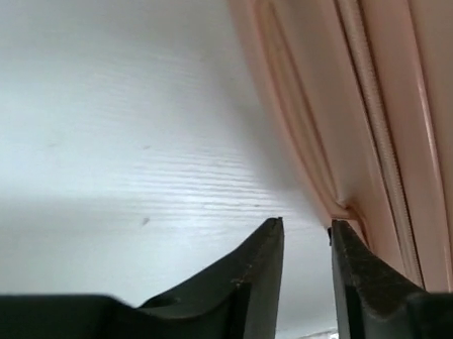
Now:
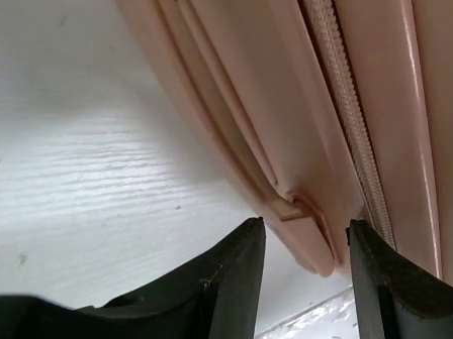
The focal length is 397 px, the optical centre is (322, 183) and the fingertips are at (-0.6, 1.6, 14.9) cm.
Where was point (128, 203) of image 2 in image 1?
[221, 194]
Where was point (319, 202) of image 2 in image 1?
[364, 208]
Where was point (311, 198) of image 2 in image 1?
[359, 205]
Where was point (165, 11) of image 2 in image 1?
[272, 57]
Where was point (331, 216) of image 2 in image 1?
[371, 223]
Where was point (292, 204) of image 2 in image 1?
[344, 210]
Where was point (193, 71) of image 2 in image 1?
[284, 97]
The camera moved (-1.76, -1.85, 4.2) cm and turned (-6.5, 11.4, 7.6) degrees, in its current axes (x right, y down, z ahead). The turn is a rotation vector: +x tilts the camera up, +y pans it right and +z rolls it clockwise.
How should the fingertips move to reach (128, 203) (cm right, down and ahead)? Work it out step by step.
In image 1: (221, 194)
Lens distortion: small
With the camera's turn undone = (221, 194) rotated by (6.5, -11.4, -7.6) degrees = (131, 168)
Disparity in y = 168 - 203 = -35 px
Pixels from centre = 168 - 183 = -15 px
Depth = (focal length * move down - pixels from centre * move ahead) / disparity = (397 * (-1.85) - (-15) * 4.2) / (-35) = (-734.45 - (-63)) / (-35) = -671.45 / (-35) = 19.2 cm
Right of the camera = (x - centre x) * depth / focal length = (128 - 322) * 19.2 / 397 = -9.4 cm
Down from the camera = (y - centre y) * depth / focal length = (203 - 183) * 19.2 / 397 = 1.0 cm
From the fingertips = (right, down, depth) - fingertips = (-9.4, 1.0, 19.2) - (-0.6, 1.6, 14.9) = (-8.8, -0.6, 4.3) cm
Between the fingers? no
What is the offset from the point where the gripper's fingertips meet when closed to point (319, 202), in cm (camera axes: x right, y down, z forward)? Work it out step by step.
In image 1: (364, 208)
Lens distortion: small
With the camera's turn undone = (364, 208) rotated by (6.5, -11.4, -7.6) degrees = (285, 162)
Disparity in y = 162 - 202 = -40 px
Pixels from centre = 162 - 183 = -21 px
Depth = (focal length * move down - pixels from centre * move ahead) / disparity = (397 * (-1.85) - (-21) * 4.2) / (-40) = (-734.45 - (-88.2)) / (-40) = -646.25 / (-40) = 16.2 cm
Right of the camera = (x - centre x) * depth / focal length = (319 - 322) * 16.2 / 397 = -0.1 cm
Down from the camera = (y - centre y) * depth / focal length = (202 - 183) * 16.2 / 397 = 0.8 cm
From the fingertips = (right, down, depth) - fingertips = (-0.1, 0.8, 16.2) - (-0.6, 1.6, 14.9) = (0.5, -0.8, 1.3) cm
Between the fingers? maybe
